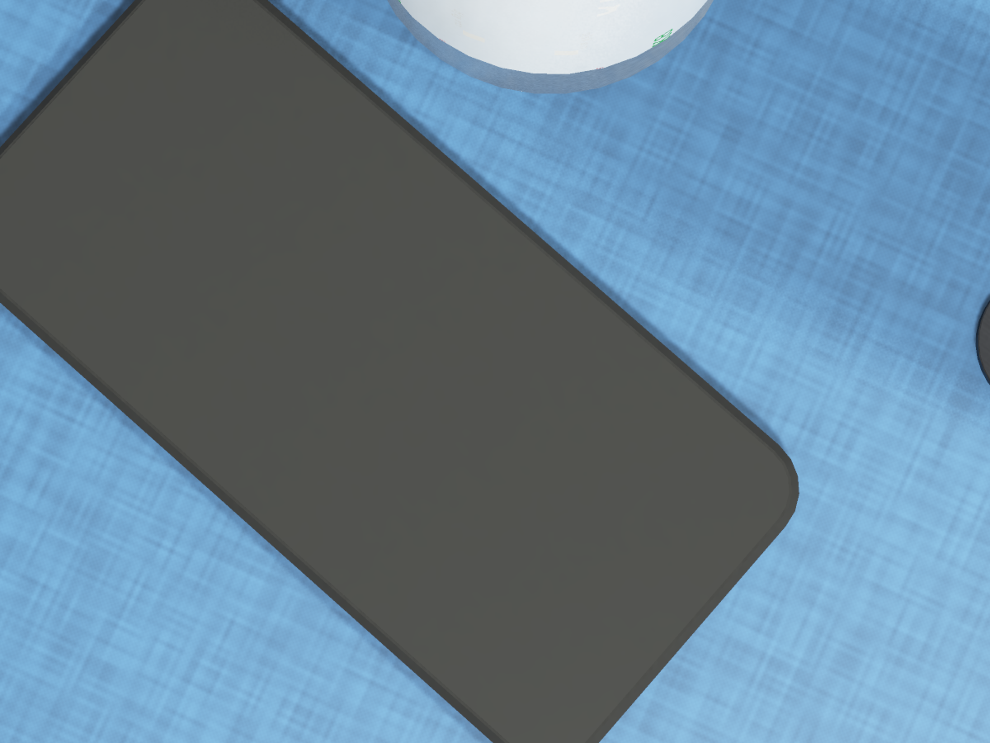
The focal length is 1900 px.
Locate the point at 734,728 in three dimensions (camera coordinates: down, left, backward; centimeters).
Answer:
(6.3, -4.2, -33.4)

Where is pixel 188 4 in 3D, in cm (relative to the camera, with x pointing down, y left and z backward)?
(-6.5, 5.4, -33.7)

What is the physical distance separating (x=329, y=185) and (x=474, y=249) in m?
0.028

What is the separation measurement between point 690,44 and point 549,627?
0.108m

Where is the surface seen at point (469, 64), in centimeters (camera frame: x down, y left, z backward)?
(-5.4, 0.5, -33.6)

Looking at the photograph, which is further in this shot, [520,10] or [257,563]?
[257,563]

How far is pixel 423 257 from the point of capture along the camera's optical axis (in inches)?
13.12

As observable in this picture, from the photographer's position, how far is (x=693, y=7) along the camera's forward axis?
322 millimetres

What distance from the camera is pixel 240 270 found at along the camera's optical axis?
333mm

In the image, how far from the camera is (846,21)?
0.345 metres

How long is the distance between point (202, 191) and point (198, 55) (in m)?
0.024

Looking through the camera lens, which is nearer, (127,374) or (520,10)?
(520,10)

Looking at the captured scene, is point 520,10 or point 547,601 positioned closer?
point 520,10

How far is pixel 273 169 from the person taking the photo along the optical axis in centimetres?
33.5

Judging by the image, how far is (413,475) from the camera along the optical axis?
33.0cm

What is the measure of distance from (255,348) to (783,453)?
9.4 centimetres

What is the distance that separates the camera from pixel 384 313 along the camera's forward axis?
13.08 inches

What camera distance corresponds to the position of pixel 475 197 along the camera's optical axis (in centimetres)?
33.4

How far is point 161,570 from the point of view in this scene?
336 millimetres

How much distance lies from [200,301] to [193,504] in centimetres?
3.6

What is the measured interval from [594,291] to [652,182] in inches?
0.97
